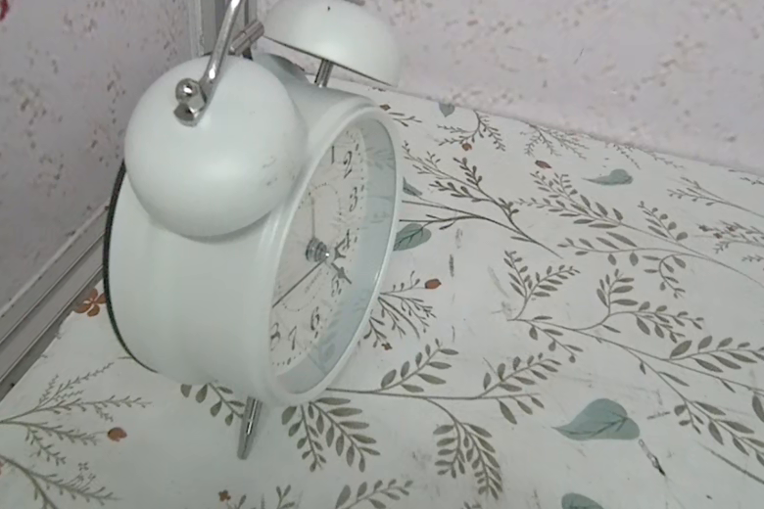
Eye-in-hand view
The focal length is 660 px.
[request] Does the width of the white twin-bell alarm clock @ (241,243) exceed 70 mm? (Y/N)
[reply] Y
[request] camera to the white twin-bell alarm clock @ (241,243) distance pls
(Unit: millimetres)
[reply] That's 178 mm.
